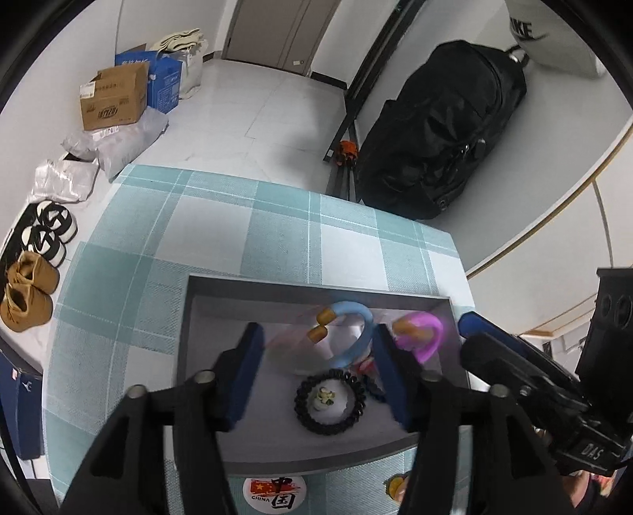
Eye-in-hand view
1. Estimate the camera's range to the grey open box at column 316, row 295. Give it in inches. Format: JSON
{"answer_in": 5.6}
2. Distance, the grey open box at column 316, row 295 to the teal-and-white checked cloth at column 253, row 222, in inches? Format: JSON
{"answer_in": 4.4}
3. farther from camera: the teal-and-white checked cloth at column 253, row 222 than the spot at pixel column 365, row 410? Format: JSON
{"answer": true}
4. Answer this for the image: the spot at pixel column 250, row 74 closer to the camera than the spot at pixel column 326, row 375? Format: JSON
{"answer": false}
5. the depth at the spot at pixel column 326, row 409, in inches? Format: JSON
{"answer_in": 6.0}
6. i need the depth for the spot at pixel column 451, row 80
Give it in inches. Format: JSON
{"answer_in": 10.4}
